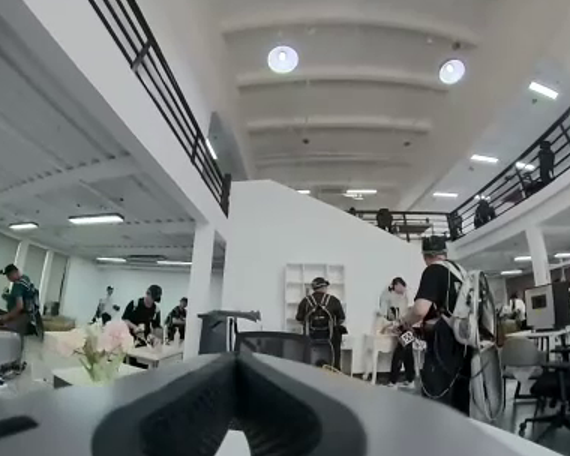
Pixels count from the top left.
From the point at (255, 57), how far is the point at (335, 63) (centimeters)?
~201.3 cm
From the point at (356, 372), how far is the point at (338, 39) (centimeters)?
~697.6 cm
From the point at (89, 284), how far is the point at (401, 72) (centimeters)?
~1116.2 cm
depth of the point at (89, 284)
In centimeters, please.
~541.5 cm
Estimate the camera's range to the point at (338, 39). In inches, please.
~182.8 in
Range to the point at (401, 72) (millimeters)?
~5443 mm
